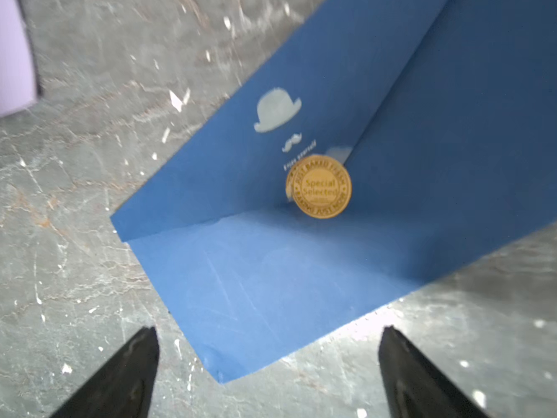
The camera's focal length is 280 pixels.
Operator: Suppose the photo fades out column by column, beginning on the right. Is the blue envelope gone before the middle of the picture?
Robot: yes
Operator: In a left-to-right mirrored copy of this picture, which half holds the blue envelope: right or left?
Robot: left
